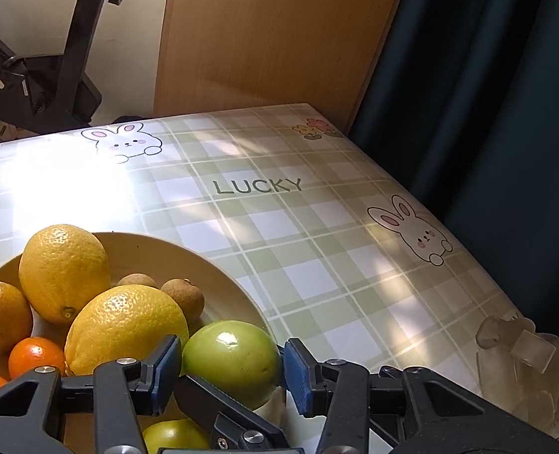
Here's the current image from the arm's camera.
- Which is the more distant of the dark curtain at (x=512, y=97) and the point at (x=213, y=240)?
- the dark curtain at (x=512, y=97)
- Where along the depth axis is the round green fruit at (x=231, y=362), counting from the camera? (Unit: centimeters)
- ~13.4 cm
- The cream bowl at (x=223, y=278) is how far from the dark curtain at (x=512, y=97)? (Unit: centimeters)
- ~35.5 cm
